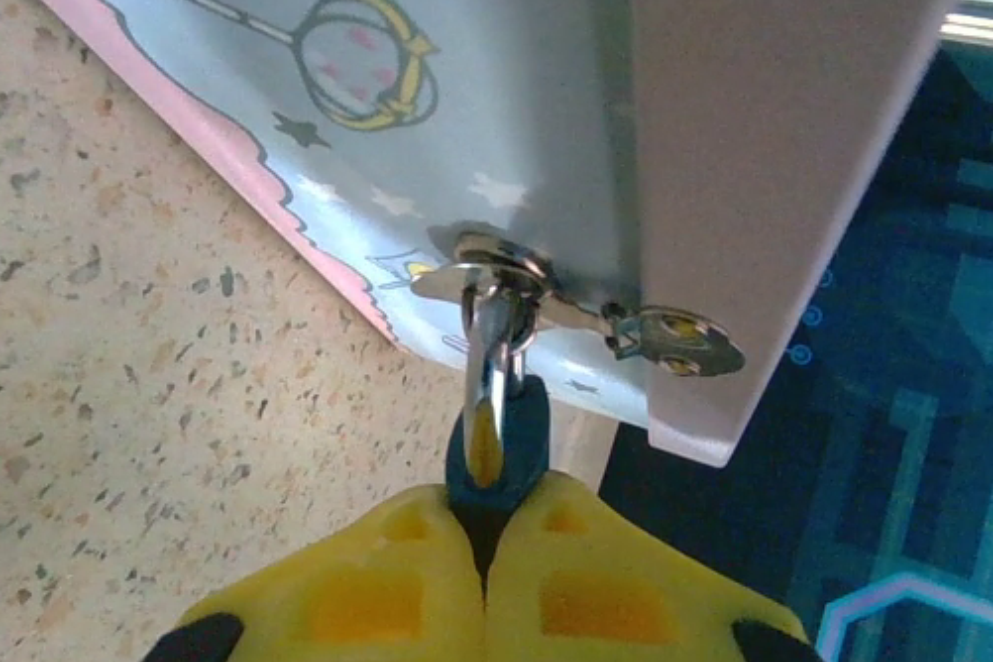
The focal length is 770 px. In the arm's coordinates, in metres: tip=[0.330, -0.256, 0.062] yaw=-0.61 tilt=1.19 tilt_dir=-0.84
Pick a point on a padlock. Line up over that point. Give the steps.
Padlock: at (496, 452)
Going straight down, the gripper lands at: (152, 403)
Error right in the image ≈ 0.003 m
Error up in the image ≈ 0.013 m (as if seen from straight overhead; perspective puts the point's pixel below the landing spot)
Image right, in the arm's axes = (cos(yaw), sin(yaw)) = (cos(-0.61), sin(-0.61)) = (0.820, -0.573)
Image up, in the arm's axes = (-sin(yaw), cos(yaw)) = (0.573, 0.820)
Move = error right · image right + error up · image up = 0.003 · (0.820, -0.573) + 0.013 · (0.573, 0.820) = (0.010, 0.009) m
Goal = tip + move = (0.330, -0.256) + (0.010, 0.009) = (0.340, -0.247) m
Distance to move = √(0.010² + 0.009²) = 0.013 m
Lined up before moving (within 0.02 m)? 0.013 < 0.02, so yes
